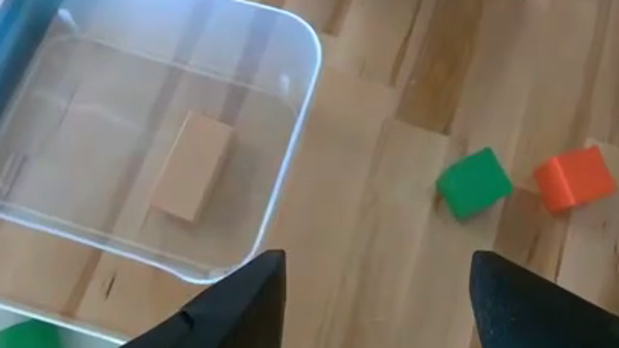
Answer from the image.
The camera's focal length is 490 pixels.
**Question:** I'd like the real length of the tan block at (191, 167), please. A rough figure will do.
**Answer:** Approximately 6 centimetres.

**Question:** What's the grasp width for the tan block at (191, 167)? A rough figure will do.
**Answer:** Approximately 3 centimetres.

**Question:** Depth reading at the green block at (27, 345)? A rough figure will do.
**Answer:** Approximately 25 centimetres.

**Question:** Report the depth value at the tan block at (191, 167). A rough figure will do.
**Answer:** Approximately 29 centimetres.

